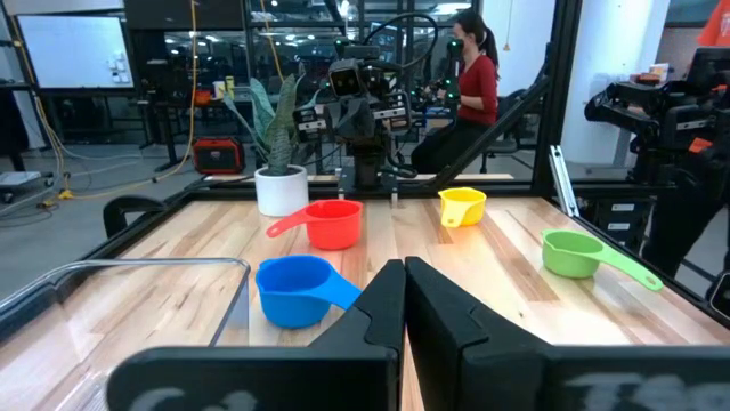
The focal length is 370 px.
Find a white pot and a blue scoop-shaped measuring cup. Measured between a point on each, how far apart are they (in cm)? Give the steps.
White pot: at (282, 190), depth: about 65.4 cm
Blue scoop-shaped measuring cup: at (290, 300), depth: about 35.7 cm
Gap in the image plane: about 14.4 cm
Depth gap = 65.4 - 35.7 = 29.7 cm
Distance = sqrt(gap in the image plane^2 + depth gap^2) = sqrt(14.4^2 + 29.7^2) = 33.0 cm
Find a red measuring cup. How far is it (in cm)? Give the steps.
Position in the image: (331, 216)
Opposite edges: (274, 224), (361, 224)
Span in the image = 361 - 274 = 87 px
Physical span: about 12.6 cm
Depth = focal length * physical span / span in the image = 370 * 12.6 / 87 = 53.6 cm
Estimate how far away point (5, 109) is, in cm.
360.7
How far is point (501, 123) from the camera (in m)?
0.713
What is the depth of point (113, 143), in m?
4.805
